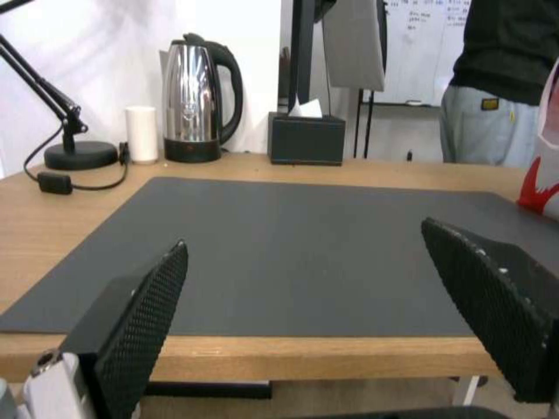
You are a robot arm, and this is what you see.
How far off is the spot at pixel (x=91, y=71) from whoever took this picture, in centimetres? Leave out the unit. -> 78.6
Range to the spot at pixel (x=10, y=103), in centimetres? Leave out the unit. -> 80.3
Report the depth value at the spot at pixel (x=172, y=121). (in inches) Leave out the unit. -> 27.1
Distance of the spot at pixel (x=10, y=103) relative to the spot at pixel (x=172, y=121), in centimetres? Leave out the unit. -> 53.0
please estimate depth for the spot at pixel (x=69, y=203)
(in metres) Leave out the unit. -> 0.455
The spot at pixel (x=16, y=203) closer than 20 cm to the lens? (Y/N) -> N
